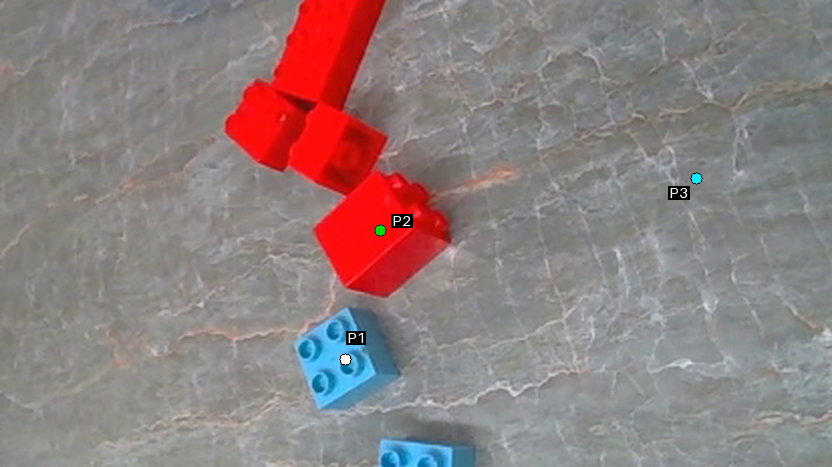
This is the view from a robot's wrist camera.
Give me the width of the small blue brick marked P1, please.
3.6 centimetres
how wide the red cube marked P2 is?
4.9 centimetres
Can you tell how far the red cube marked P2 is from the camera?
31.0 centimetres
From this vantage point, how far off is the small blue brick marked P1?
32.0 centimetres
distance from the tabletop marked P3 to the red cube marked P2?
11.6 centimetres
